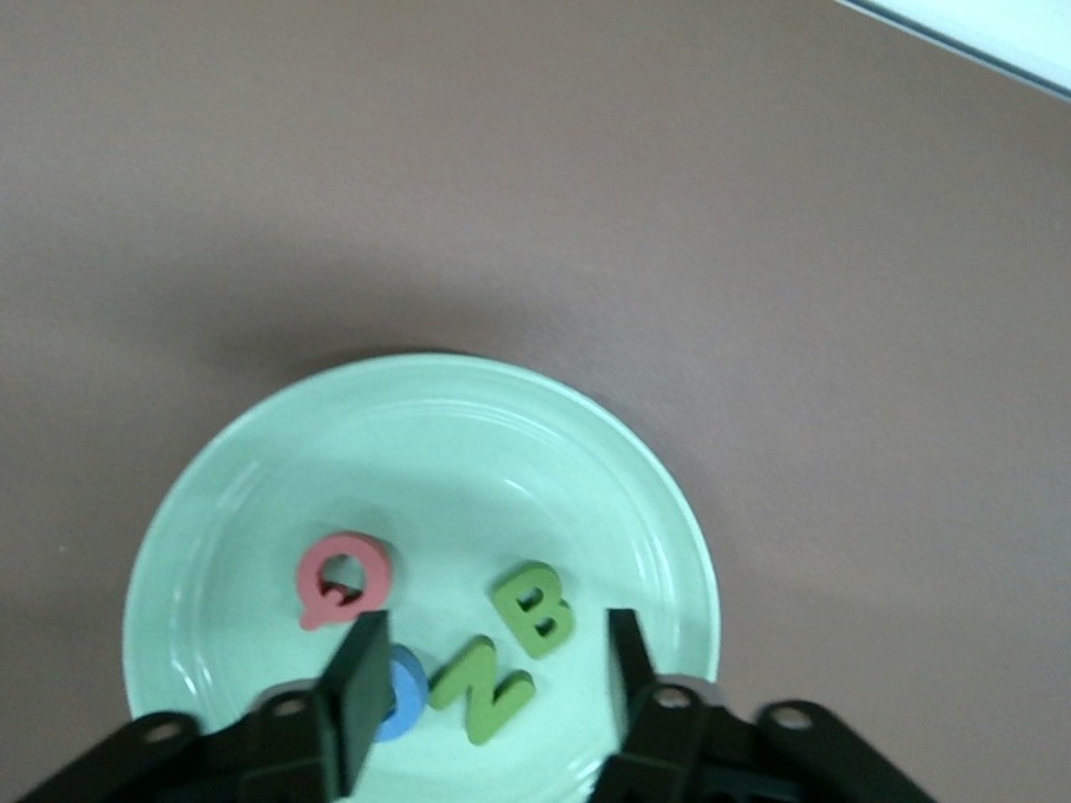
What are the coordinates, in mm, of the small green letter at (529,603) in a camera-centered frame with axes x right, y forward, z up? (-4, 235, -72)
